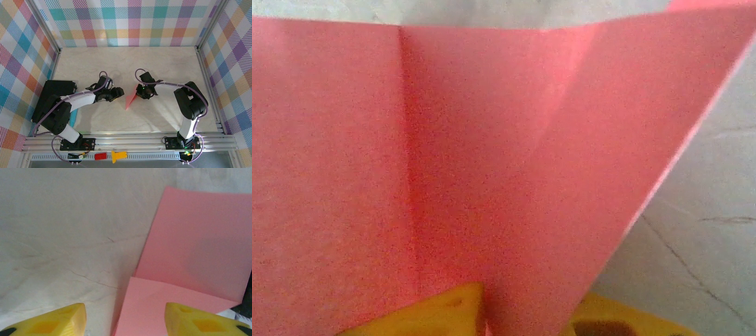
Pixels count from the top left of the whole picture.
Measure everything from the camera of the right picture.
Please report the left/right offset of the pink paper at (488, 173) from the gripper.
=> About 0.2 inches to the left, I think.
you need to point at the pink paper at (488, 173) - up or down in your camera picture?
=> Up, as the camera sees it.
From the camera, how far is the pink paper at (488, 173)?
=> Around 3.4 inches.
